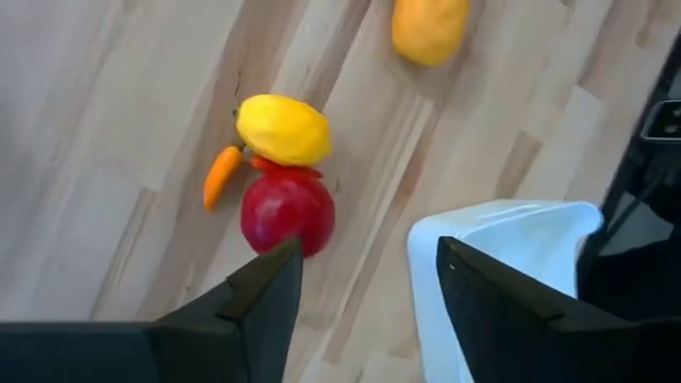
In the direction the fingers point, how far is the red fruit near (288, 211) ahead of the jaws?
116 millimetres
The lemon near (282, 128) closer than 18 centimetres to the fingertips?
yes
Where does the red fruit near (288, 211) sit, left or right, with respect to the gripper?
left
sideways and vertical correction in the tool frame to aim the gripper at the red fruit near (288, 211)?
46 millimetres to the left; 34 millimetres down
